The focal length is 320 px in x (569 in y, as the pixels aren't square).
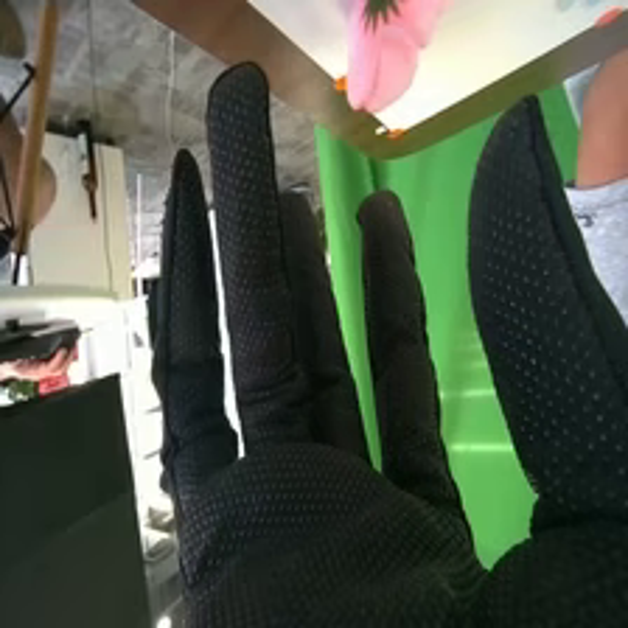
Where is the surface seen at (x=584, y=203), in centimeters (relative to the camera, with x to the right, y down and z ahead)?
(43.8, -10.0, 51.4)

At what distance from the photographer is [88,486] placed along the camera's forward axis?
25.60 inches

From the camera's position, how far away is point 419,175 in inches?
38.71

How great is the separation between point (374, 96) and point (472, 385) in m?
0.955

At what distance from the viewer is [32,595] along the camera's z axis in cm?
54.0

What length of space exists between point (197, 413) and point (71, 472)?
0.707 meters

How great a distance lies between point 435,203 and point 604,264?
494 millimetres

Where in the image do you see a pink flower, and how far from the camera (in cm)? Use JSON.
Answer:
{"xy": [388, 49], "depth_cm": 11.5}

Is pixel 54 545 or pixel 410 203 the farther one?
pixel 410 203

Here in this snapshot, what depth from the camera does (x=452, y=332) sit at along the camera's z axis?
0.969 meters

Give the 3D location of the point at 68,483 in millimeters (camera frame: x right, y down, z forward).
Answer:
(-486, 190, 614)

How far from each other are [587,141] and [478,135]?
39.9cm

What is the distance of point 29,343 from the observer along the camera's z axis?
595 millimetres

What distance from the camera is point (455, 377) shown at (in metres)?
0.975

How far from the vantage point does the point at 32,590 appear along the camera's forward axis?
0.541 metres

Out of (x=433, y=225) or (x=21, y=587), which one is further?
(x=433, y=225)

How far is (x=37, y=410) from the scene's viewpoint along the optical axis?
583 millimetres
